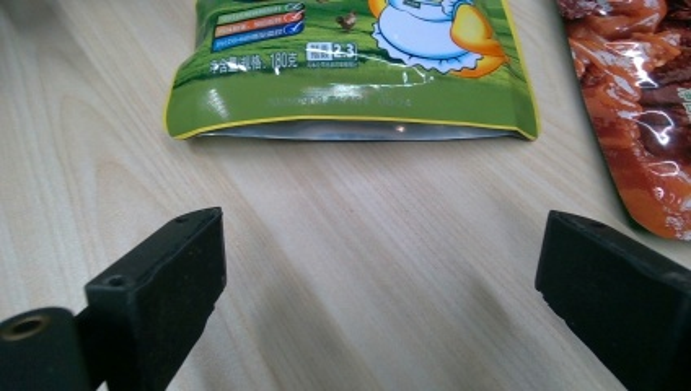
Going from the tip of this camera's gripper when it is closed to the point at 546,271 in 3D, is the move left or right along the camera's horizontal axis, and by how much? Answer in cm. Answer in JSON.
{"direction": "right", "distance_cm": 4.0}

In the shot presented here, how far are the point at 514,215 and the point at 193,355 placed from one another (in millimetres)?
115

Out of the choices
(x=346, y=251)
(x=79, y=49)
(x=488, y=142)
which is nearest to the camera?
(x=346, y=251)

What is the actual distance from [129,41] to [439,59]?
146 millimetres

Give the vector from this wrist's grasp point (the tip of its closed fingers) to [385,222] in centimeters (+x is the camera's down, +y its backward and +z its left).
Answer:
(0.3, -1.2, -0.5)

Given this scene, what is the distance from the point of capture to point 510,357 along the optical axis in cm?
10.4

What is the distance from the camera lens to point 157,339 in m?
0.060

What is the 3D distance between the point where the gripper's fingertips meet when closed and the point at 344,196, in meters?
0.020

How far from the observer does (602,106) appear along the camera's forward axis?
0.464ft

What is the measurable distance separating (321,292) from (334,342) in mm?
16

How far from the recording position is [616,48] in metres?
0.152

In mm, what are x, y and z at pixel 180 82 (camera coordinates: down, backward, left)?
(-42, -132, 62)

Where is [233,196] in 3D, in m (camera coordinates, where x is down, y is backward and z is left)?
(0.000, -0.129, 0.041)

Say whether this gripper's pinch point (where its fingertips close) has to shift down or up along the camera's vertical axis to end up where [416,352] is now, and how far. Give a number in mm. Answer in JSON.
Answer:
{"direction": "down", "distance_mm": 40}

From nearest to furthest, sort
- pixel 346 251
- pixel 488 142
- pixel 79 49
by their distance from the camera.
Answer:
pixel 346 251 → pixel 488 142 → pixel 79 49

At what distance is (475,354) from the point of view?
4.12 inches

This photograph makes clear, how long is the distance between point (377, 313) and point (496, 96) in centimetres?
9.0

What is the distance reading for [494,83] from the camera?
0.440 ft

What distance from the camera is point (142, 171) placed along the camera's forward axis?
134 millimetres

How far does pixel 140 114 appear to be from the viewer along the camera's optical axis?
148 millimetres

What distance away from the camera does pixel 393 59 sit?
0.423ft

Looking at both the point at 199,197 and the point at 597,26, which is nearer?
the point at 199,197

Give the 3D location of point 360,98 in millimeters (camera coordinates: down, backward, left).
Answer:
(-34, -124, -6)

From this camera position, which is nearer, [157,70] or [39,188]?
[39,188]

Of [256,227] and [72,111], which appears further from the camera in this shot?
[72,111]

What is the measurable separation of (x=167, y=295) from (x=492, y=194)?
11.0 centimetres

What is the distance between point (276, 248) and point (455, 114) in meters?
0.079
